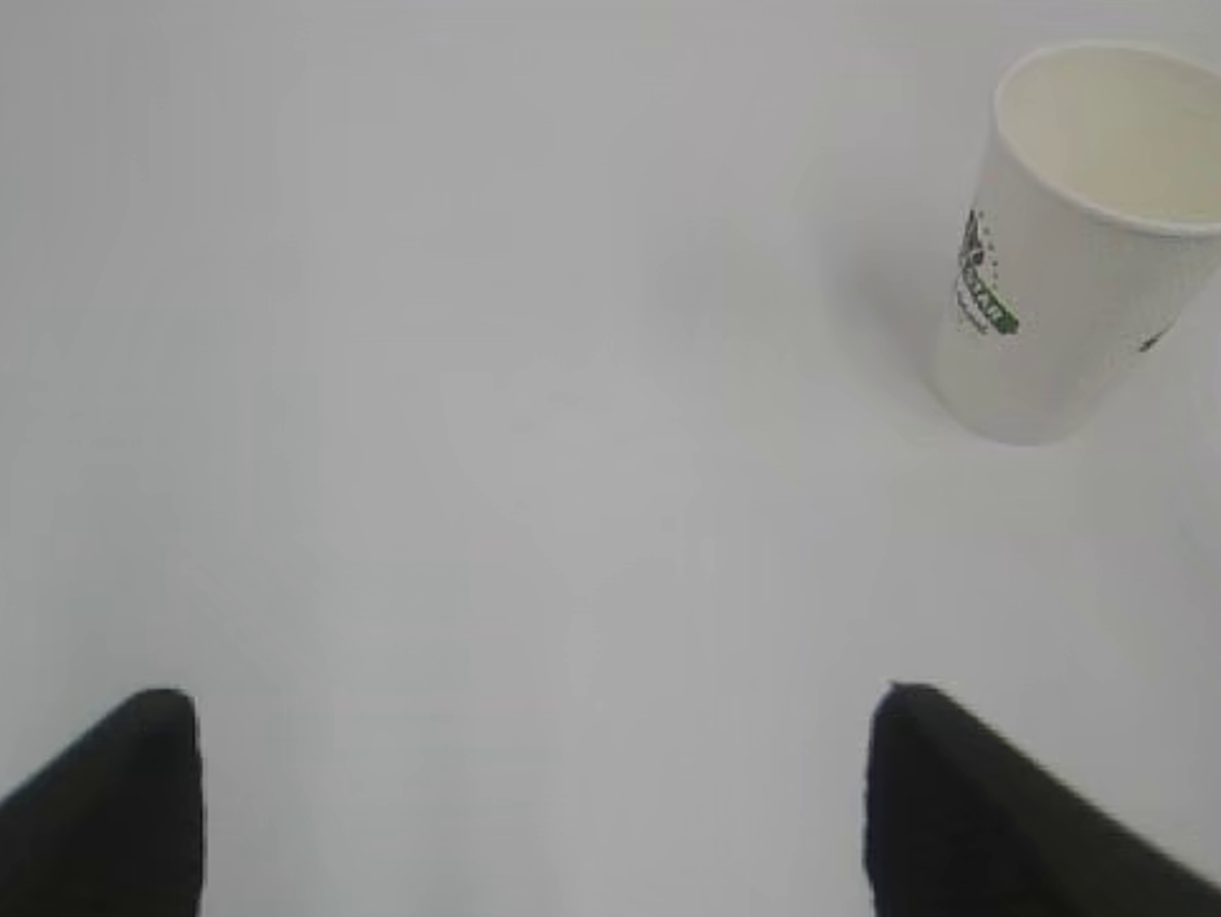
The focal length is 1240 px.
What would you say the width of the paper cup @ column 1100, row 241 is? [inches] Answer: In reality, the paper cup @ column 1100, row 241 is 3.2 in wide.
